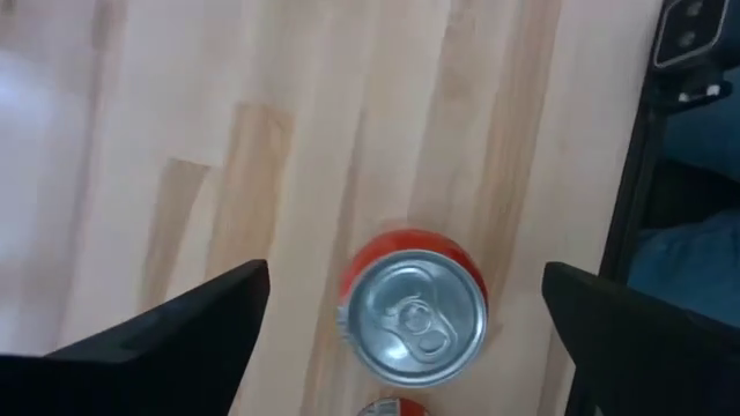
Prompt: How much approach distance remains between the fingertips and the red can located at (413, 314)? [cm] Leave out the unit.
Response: 2.5

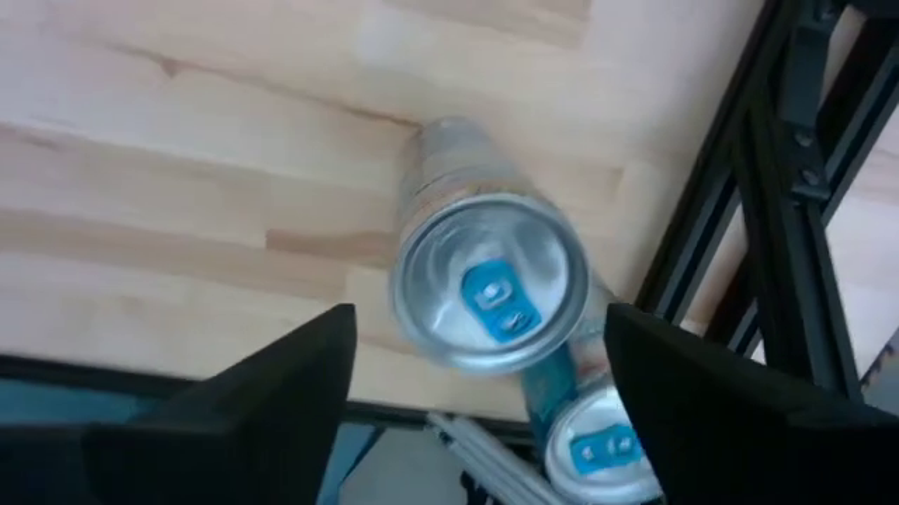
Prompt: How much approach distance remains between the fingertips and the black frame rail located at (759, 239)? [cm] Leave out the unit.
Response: 8.4

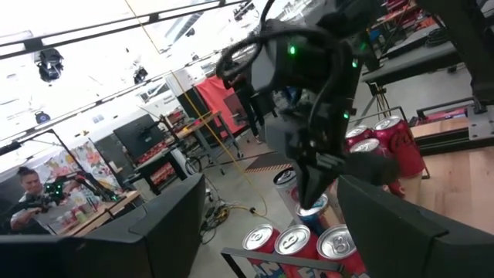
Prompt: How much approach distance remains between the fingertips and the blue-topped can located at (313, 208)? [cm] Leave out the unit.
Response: 21.6

